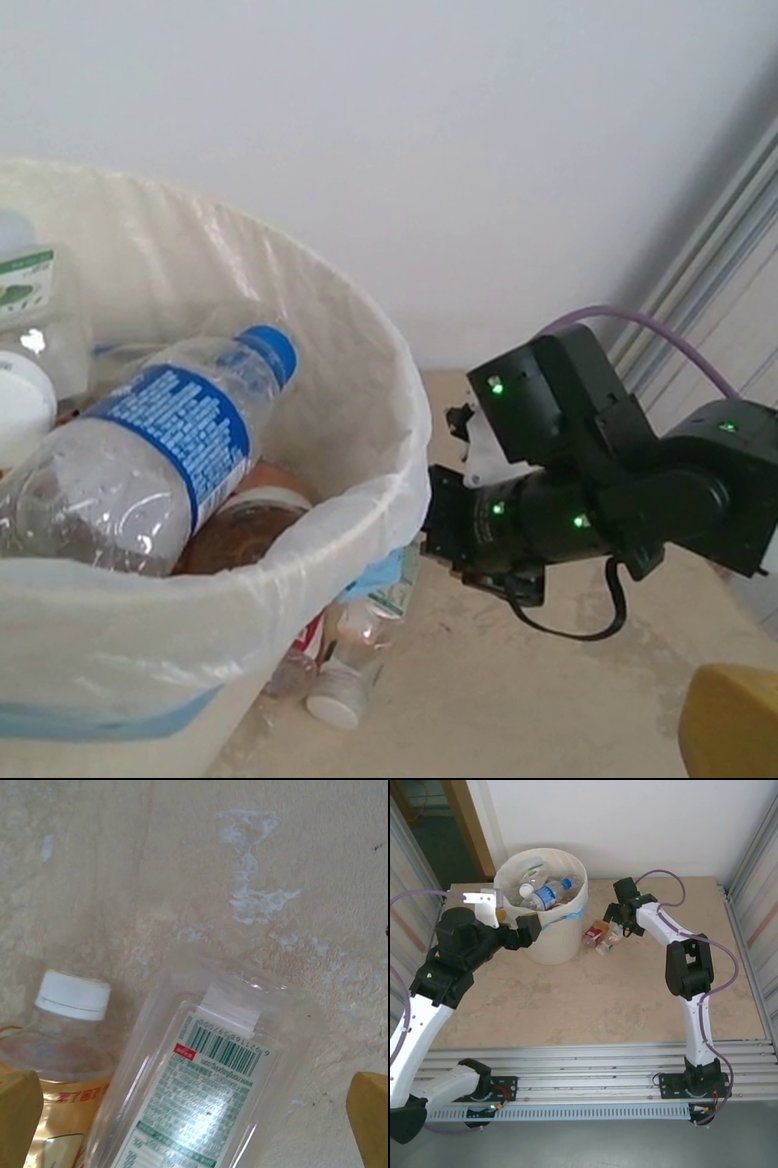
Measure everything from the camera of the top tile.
How far is it, along the gripper's heading, from the fingertips to the blue-labelled bottle @ 136,465?
=> 0.126 m
is the blue-labelled bottle @ 136,465 left of the jaws
True or false?
=> True
